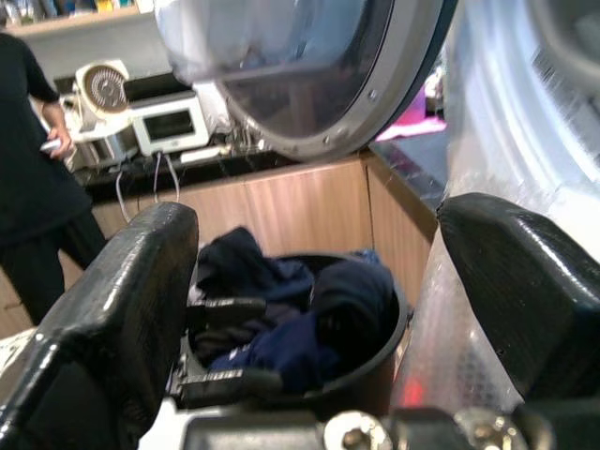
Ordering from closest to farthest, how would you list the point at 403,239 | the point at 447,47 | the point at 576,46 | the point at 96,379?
1. the point at 96,379
2. the point at 576,46
3. the point at 447,47
4. the point at 403,239

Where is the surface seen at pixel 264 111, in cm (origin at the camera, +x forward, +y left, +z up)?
(46.8, 4.4, 13.3)

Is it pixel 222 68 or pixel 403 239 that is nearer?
pixel 222 68

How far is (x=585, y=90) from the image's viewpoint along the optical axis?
0.663 feet

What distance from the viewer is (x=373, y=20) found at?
298mm

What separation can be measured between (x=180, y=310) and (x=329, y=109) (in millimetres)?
331

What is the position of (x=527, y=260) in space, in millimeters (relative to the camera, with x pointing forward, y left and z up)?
(68, -41, -7)

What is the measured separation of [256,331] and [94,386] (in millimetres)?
400

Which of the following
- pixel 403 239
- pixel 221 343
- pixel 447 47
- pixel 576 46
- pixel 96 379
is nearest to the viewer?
pixel 96 379

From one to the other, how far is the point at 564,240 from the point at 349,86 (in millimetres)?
305

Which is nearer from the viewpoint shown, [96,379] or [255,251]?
[96,379]

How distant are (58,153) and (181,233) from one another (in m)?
1.32

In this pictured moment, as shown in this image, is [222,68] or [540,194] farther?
[222,68]

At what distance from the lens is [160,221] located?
7.8cm

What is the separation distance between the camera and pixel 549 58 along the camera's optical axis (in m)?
0.22

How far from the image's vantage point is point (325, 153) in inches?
16.26

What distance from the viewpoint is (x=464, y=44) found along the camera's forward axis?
28.5cm

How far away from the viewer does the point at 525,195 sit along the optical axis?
239mm

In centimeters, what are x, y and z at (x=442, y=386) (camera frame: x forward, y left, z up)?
(34.0, -12.7, -15.1)

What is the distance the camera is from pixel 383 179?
3.712ft

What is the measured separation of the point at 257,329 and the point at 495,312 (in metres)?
0.40

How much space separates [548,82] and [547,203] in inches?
2.87

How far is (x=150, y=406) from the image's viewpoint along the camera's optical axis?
0.07 metres
